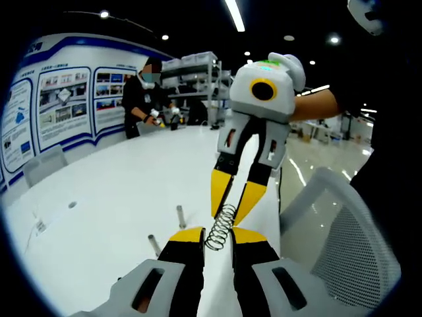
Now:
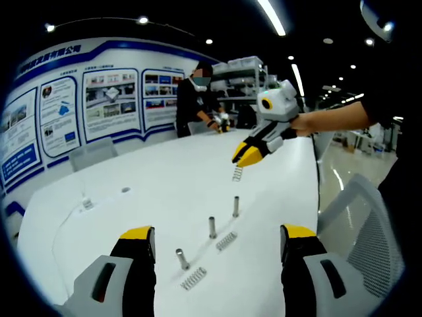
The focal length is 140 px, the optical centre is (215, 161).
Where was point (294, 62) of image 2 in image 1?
[250, 58]
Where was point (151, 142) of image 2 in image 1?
[102, 146]
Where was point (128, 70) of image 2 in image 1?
[82, 69]
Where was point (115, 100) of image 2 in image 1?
[67, 103]
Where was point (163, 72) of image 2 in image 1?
[116, 70]
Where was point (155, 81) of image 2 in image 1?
[107, 80]
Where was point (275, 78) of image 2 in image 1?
[229, 73]
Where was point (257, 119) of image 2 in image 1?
[209, 114]
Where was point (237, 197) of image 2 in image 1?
[180, 207]
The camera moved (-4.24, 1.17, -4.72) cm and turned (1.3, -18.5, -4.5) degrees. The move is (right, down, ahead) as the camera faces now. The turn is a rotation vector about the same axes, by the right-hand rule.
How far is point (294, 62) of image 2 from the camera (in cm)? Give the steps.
Same point in image 1: (250, 58)
Lens distortion: too large to triangulate
Depth ~ 313.3 cm
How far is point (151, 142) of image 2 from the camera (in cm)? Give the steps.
Same point in image 1: (102, 146)
Lens distortion: too large to triangulate
Depth ~ 225.2 cm
